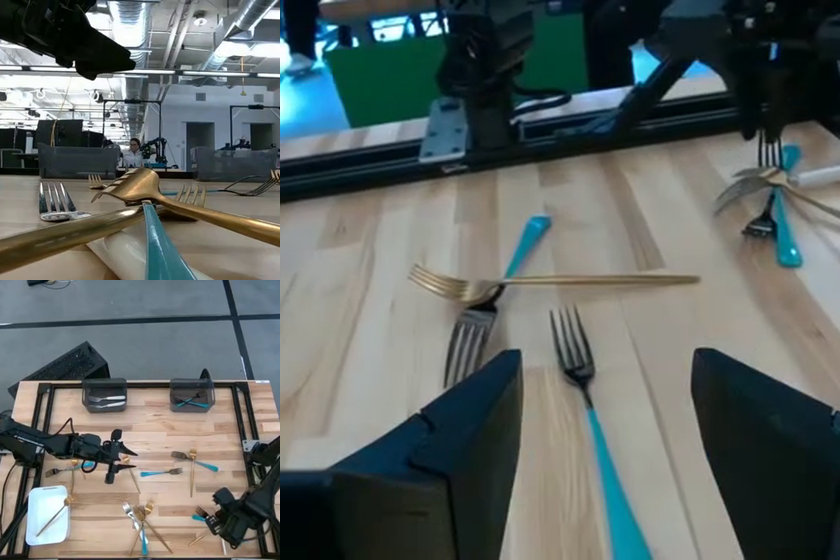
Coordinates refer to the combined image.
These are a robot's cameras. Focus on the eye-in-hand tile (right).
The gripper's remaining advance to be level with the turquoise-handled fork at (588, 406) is 0.16 m.
